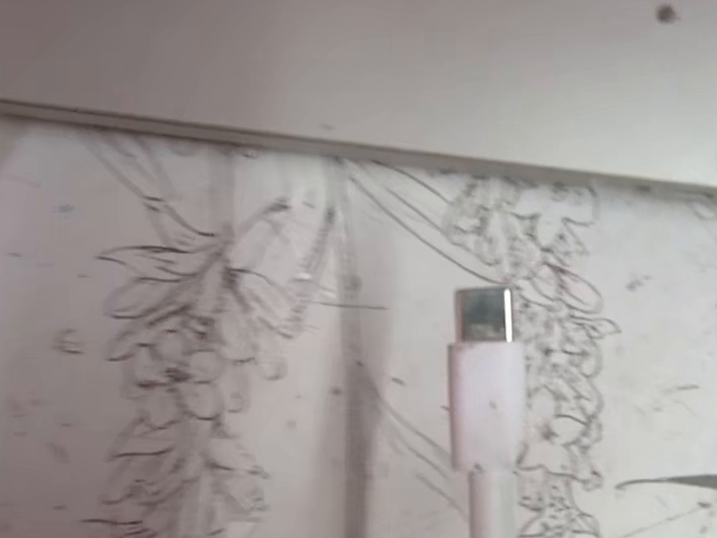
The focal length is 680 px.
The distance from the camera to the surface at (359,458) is 15cm.
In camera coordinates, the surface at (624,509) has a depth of 14cm.
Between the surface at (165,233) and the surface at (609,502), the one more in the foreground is the surface at (609,502).
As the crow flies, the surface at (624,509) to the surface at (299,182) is 10cm.
